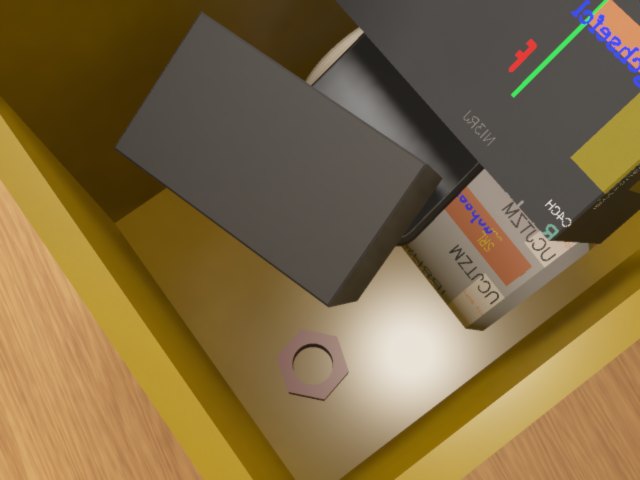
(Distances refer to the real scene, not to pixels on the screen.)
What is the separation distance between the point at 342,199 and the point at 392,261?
0.187 meters

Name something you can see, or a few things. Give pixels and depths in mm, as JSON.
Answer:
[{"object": "nut", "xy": [317, 342], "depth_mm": 430}]

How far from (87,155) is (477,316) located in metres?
0.190

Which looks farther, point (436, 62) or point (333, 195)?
point (436, 62)

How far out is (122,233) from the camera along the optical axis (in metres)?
0.461

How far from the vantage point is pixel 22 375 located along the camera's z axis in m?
0.446

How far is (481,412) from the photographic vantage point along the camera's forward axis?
0.226 m

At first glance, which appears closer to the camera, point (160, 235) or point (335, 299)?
point (335, 299)

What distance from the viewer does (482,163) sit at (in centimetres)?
28.7

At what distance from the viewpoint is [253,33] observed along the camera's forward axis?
37.9cm

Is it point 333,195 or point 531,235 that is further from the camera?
point 531,235

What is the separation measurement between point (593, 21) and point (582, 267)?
212mm

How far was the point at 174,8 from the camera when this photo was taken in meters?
0.320

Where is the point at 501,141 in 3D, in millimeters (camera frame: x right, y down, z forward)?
(61, -33, 284)

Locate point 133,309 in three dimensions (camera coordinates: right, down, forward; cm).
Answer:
(-5.1, 1.9, 23.2)

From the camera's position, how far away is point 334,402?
44.0cm

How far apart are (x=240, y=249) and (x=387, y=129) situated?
154 mm

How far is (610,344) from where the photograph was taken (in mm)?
230
